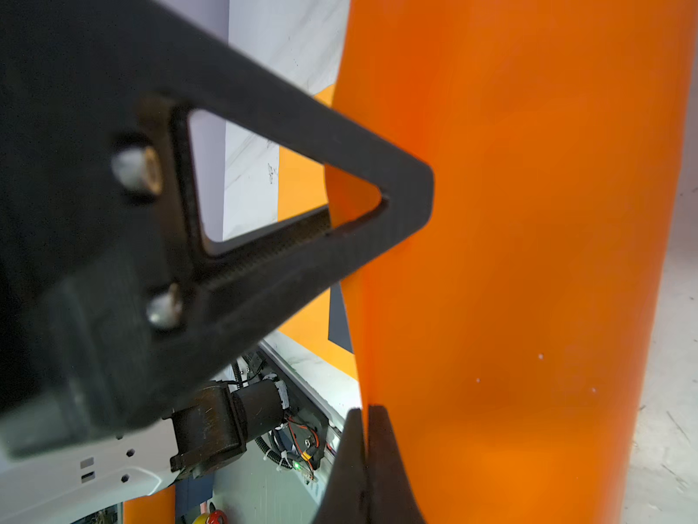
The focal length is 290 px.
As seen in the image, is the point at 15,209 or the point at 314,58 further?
the point at 314,58

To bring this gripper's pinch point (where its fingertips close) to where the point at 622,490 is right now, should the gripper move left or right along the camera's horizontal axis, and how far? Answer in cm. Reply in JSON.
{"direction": "right", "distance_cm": 14.5}

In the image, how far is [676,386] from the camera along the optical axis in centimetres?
13.8

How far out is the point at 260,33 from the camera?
0.42 meters

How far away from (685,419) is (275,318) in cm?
20.4

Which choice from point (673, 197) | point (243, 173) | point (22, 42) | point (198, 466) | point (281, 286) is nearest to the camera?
point (22, 42)

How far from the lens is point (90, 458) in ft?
0.88

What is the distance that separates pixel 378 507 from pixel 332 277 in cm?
4.5

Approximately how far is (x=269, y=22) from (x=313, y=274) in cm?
46.0

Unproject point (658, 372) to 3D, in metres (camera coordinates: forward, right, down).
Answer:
(0.143, 0.158, 0.052)

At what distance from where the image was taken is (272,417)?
0.39 meters

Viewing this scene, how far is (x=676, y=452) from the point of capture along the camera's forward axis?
0.14m

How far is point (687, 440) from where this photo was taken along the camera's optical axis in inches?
5.40

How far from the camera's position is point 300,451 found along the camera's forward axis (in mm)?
388

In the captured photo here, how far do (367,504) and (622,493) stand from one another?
18.8 centimetres

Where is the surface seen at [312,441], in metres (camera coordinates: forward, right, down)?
(0.369, -0.044, 0.204)

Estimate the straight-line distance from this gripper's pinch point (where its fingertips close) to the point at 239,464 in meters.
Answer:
0.61

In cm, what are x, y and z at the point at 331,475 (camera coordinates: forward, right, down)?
(6.9, -0.4, 4.5)

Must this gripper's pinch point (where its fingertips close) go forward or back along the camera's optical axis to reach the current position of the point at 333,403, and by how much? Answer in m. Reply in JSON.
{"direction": "forward", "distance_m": 0.255}

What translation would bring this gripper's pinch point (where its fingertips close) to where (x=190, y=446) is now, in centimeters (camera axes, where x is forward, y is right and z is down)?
(21.8, -16.5, 12.8)

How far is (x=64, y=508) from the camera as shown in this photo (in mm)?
252

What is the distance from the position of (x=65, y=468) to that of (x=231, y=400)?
0.14m

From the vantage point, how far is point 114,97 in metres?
0.04

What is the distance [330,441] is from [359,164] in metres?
0.37

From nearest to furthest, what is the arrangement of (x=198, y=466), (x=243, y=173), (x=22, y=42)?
(x=22, y=42) → (x=198, y=466) → (x=243, y=173)

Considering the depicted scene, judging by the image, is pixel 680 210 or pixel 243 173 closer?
pixel 680 210

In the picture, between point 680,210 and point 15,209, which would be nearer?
point 15,209
